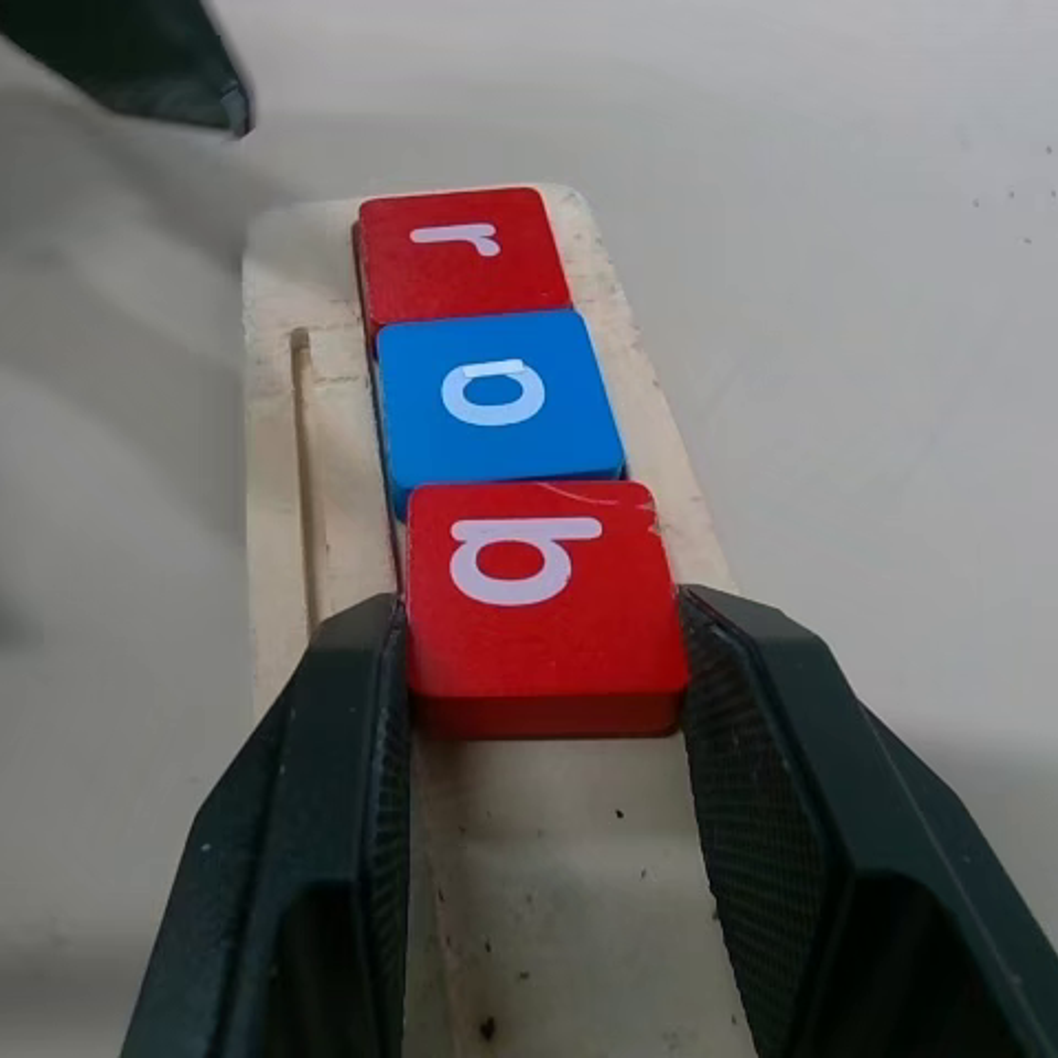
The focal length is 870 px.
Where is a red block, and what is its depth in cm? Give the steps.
Position in the image: (543, 607)
Edge pixels: (409, 613), (675, 606)
Apparent size = √((675 - 409)² + (613 - 606)²) = 266 px
Actual size ≈ 2.9 cm
Depth = focal length × actual size / apparent size = 870 × 2.9 / 266 = 9.5 cm
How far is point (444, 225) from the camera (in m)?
0.140
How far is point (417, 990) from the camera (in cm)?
8.3
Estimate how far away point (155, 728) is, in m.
0.102
